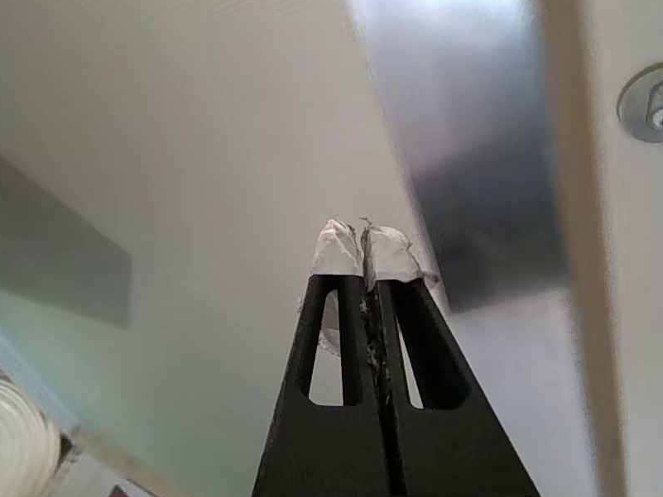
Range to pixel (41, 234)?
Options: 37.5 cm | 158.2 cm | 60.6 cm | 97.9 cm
37.5 cm

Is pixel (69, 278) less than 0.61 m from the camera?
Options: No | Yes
Yes

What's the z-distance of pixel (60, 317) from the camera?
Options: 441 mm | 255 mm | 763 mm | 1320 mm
441 mm

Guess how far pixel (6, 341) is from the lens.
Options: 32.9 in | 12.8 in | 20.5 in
20.5 in

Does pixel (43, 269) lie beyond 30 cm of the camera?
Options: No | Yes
Yes

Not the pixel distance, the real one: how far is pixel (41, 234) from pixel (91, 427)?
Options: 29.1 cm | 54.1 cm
29.1 cm

